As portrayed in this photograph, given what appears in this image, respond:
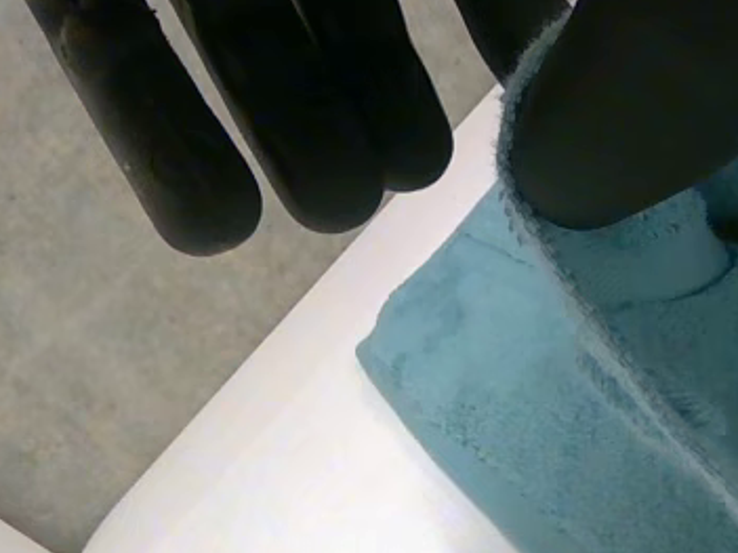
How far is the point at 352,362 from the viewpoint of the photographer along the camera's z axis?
524mm

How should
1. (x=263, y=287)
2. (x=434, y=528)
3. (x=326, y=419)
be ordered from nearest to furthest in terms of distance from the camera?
(x=434, y=528)
(x=326, y=419)
(x=263, y=287)

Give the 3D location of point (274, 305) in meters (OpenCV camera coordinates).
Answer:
(-0.078, 0.024, 0.696)

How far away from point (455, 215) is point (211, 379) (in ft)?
0.862

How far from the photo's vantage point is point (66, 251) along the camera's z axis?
0.655 metres

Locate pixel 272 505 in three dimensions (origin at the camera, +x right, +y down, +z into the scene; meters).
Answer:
(-0.053, 0.127, 0.468)

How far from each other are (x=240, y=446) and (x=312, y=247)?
19.1 cm

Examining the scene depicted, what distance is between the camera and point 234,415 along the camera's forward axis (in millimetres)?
624

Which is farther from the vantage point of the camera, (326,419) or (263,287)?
(263,287)

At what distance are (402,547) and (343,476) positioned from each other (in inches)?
3.50

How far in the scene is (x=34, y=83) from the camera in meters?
0.627

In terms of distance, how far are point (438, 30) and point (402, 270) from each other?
0.234 m

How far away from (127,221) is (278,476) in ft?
0.888

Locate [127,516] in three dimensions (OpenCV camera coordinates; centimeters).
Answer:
(-18.4, 18.3, 65.2)

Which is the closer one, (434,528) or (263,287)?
(434,528)

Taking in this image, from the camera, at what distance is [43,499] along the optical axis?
686mm

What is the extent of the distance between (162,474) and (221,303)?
140 mm

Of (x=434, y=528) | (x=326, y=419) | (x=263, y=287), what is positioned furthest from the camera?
(x=263, y=287)

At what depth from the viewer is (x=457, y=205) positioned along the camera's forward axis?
573 millimetres

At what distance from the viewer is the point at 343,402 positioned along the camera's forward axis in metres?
0.493

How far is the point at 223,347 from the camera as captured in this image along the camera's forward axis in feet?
2.278

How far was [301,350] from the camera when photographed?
0.609 m
